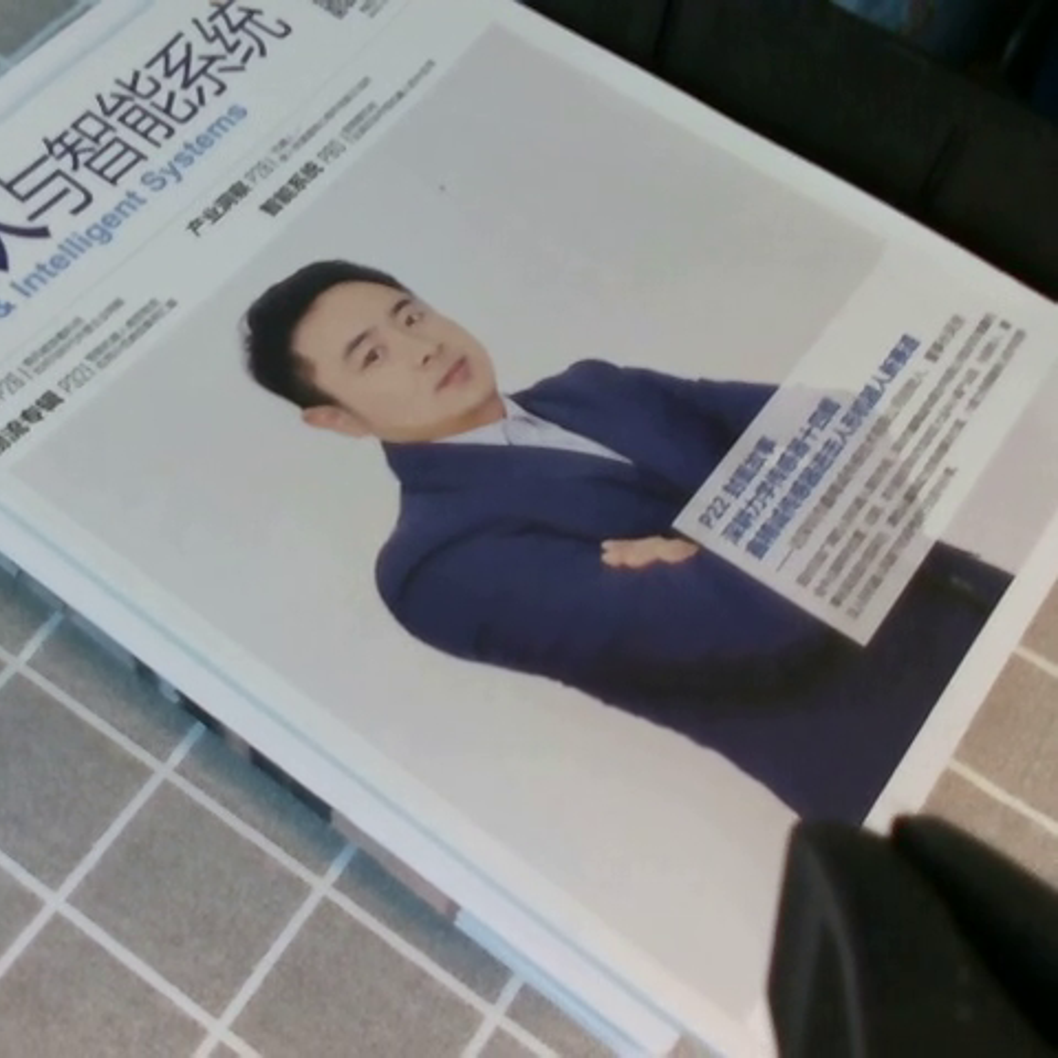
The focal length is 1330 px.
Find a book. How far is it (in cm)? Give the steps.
Position in the image: (552, 468)
Edges: (34, 54), (944, 762)
Size in the image = sqrt((944 - 34)^2 + (762 - 54)^2) = 1153 px
Actual size: about 30.5 cm
Distance from the camera = focal length * actual size / size in the image = 1330 * 30.5 / 1153 = 35.2 cm
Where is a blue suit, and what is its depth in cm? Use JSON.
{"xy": [492, 574], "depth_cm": 31.4}
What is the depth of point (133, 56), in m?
0.386
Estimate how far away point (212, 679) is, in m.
0.300
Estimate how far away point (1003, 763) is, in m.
0.347
